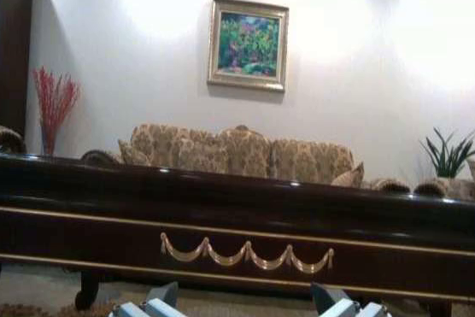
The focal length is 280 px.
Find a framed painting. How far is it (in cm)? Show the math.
Position in the image: (248, 34)
Edge pixels: (209, 40), (286, 48)
Size in pixels = sqrt((286 - 209)**2 + (48 - 40)**2) = 77 px
True size ~ 78.9 cm
Depth = focal length * true size / size in pixels = 280 * 78.9 / 77 = 286.9 cm
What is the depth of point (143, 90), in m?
2.78
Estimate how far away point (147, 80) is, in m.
2.79
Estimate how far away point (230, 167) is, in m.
2.44
